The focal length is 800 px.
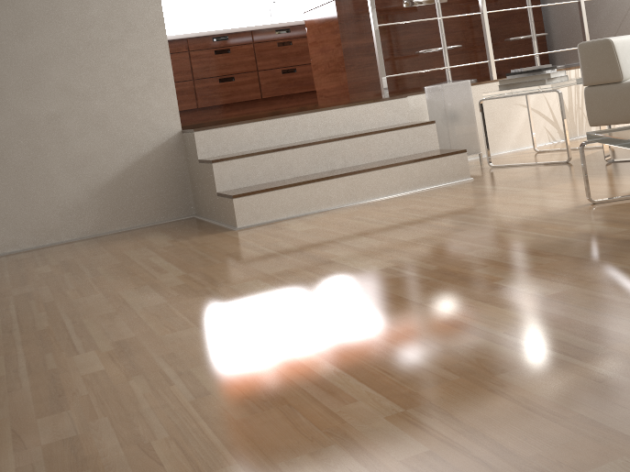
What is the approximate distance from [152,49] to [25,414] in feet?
8.98

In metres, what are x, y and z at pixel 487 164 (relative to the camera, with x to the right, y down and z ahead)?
(0.96, -0.40, 4.45)

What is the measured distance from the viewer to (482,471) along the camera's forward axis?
3.66 feet

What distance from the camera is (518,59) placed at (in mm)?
6383

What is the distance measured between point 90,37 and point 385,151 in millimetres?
1583

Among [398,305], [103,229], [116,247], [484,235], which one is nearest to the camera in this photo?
[398,305]

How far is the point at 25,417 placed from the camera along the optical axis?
1597 millimetres

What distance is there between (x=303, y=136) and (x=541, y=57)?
125 inches

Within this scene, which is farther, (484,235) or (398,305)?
(484,235)

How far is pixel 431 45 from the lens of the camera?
19.9 ft

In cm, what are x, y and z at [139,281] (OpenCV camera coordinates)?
(-58, 15, 272)

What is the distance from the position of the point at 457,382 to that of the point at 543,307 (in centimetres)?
42

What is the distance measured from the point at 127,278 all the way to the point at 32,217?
1.31 metres

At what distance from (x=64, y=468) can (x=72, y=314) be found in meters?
1.11

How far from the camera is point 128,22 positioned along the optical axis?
13.0 feet

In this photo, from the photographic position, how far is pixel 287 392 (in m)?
1.51

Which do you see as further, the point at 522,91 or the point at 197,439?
the point at 522,91

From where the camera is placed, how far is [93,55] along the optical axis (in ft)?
12.8

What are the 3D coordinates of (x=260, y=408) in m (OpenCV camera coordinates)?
(-0.09, 0.29, 1.45)

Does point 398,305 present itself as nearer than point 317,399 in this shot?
No

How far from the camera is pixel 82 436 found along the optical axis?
4.77 feet

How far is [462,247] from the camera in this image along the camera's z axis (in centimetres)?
246

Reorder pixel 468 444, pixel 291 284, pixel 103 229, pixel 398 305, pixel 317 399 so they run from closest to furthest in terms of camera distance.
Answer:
pixel 468 444 < pixel 317 399 < pixel 398 305 < pixel 291 284 < pixel 103 229
